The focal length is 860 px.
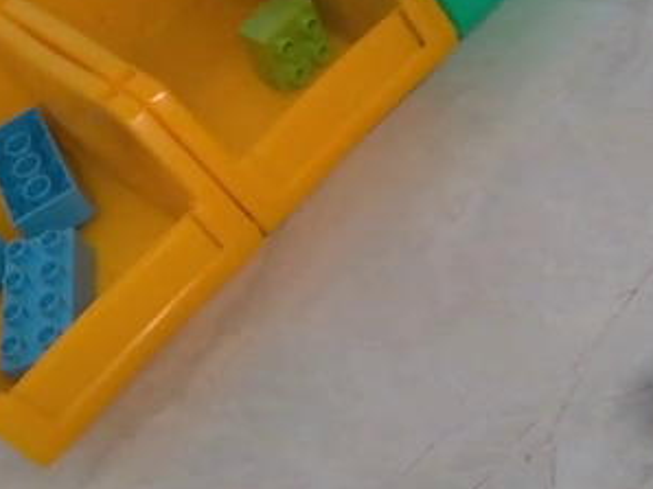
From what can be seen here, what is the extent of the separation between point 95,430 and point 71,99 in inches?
5.12

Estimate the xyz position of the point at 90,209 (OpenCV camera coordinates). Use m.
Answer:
(-0.104, -0.014, 0.404)

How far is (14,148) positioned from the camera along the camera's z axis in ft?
1.381

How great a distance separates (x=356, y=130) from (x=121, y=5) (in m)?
0.163

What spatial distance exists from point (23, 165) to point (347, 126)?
0.509 ft

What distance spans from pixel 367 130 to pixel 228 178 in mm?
64

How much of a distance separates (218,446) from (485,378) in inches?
4.14

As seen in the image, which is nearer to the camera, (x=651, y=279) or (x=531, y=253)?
(x=651, y=279)

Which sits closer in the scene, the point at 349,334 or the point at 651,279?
the point at 651,279

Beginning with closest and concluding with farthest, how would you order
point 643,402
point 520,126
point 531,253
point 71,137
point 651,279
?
point 643,402 → point 651,279 → point 531,253 → point 520,126 → point 71,137

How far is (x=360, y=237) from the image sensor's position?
0.365 m

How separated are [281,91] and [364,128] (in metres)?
0.071

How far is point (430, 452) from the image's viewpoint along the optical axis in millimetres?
301

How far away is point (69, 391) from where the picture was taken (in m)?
0.319

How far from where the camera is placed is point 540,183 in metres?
0.354

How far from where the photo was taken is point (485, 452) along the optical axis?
29.5 centimetres

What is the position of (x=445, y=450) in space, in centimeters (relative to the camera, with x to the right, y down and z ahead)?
(4.3, 7.4, 30.0)

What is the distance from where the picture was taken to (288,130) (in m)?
0.348

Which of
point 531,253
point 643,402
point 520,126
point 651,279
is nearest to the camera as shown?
point 643,402

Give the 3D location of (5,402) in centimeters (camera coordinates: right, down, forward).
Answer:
(-11.2, 5.6, 31.0)

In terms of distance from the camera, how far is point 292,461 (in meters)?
0.316

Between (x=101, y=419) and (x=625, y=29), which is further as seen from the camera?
(x=625, y=29)

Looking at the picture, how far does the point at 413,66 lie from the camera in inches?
14.49
